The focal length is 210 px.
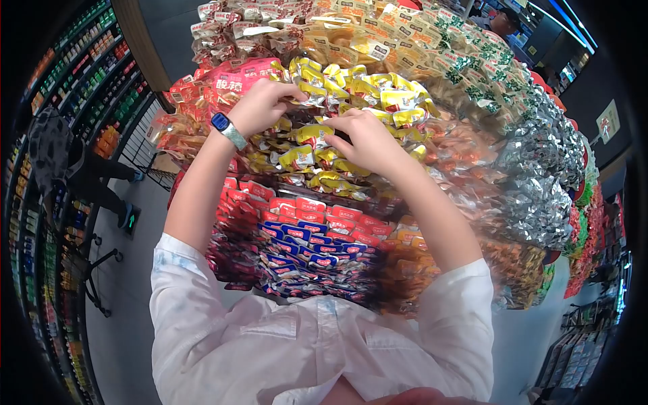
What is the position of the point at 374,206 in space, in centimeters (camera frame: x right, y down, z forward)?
(12.3, 0.1, 48.5)

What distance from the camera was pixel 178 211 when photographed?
259 millimetres

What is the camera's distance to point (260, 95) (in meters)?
0.247

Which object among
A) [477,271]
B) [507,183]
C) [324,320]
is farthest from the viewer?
[507,183]

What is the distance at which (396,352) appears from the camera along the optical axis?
207 mm

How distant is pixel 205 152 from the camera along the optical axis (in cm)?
26.0

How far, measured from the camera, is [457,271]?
0.844ft

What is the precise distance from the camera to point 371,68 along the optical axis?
0.388 m

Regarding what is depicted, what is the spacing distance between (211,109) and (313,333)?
1.395 ft

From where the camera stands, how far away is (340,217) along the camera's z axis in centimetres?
48.1

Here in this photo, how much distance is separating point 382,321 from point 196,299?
342 mm

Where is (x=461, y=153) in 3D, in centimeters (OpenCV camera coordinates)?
(34.9, -13.1, 42.7)

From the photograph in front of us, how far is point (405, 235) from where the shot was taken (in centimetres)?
48.8

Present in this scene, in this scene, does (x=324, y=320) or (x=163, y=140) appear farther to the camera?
(x=163, y=140)

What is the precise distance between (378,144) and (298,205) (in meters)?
0.268

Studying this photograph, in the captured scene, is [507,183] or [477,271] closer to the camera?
[477,271]

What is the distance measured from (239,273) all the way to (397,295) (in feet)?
1.327

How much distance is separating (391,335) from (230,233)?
417 mm

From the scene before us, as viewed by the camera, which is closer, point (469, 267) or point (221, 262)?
point (469, 267)

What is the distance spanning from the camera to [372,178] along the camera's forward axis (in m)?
0.394

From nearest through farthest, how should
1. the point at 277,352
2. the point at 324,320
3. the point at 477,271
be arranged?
the point at 277,352
the point at 477,271
the point at 324,320

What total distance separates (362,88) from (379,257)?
39.8 centimetres

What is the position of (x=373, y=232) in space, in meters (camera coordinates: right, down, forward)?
(0.125, 0.066, 0.495)
